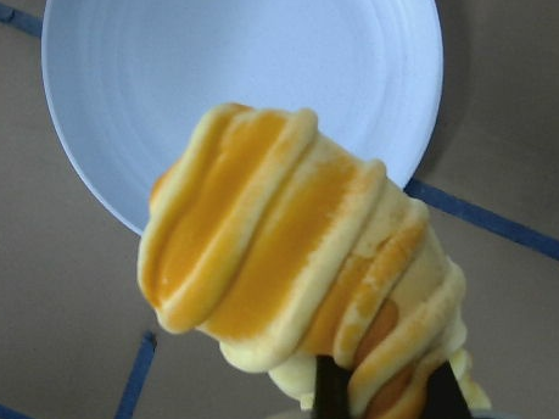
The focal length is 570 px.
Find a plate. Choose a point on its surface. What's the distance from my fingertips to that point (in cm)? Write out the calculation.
Where the fingertips would meet: pixel (381, 386), depth ≈ 16.0 cm
Plate: pixel (195, 0), depth ≈ 29.3 cm
Forward = object depth - fingertip depth = 29.3 - 16.0 = 13.3 cm
Right of the fingertips ≈ -8.6 cm
Down from the fingertips ≈ -15.2 cm
Distance = √(forward² + right² + down²) = √(13.3² + (-8.6)² + (-15.2)²) = 22.0 cm
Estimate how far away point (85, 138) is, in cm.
29.8
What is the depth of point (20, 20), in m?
0.312
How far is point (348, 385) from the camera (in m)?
0.138
